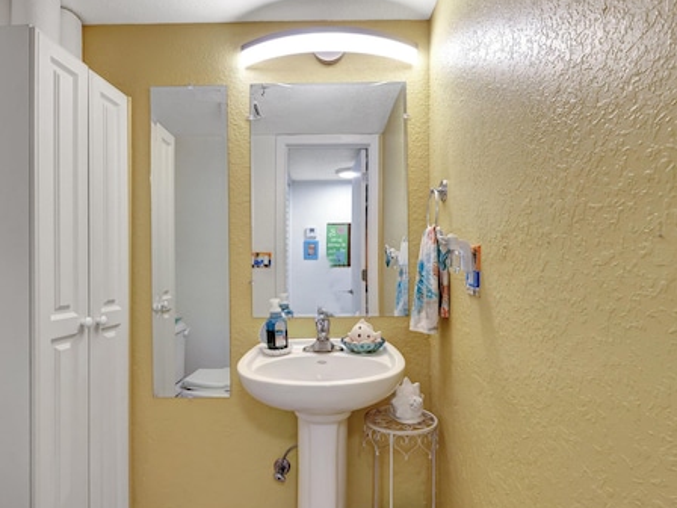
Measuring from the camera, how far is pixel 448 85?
4.98 feet

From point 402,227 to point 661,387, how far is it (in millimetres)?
1275

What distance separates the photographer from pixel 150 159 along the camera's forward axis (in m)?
1.78

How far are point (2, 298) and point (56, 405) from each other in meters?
0.36

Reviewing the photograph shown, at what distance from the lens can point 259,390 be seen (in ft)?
4.39

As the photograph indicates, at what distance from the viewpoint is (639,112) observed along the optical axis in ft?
1.96

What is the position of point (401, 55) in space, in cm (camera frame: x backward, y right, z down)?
(-173, 24, -78)

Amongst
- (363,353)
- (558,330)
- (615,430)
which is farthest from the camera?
(363,353)

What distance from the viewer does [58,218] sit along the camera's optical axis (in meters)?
1.31

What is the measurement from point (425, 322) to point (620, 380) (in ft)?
2.77

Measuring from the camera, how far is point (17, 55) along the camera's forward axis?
122 centimetres

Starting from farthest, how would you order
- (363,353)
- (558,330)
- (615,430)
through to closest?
(363,353) > (558,330) > (615,430)

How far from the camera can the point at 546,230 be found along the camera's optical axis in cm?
86

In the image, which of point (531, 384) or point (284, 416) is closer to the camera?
point (531, 384)

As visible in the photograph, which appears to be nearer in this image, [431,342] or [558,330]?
[558,330]

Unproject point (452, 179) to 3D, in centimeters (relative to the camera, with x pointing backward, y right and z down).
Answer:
(-146, 38, -25)

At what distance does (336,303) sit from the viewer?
5.88 feet

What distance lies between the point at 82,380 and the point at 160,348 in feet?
1.23

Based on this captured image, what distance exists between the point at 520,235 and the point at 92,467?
1.57 m

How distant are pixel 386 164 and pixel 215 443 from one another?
137cm

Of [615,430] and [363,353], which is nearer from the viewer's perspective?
[615,430]

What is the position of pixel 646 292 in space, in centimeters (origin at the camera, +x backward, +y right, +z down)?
(-59, 41, 5)

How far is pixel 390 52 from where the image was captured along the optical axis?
1.72 metres
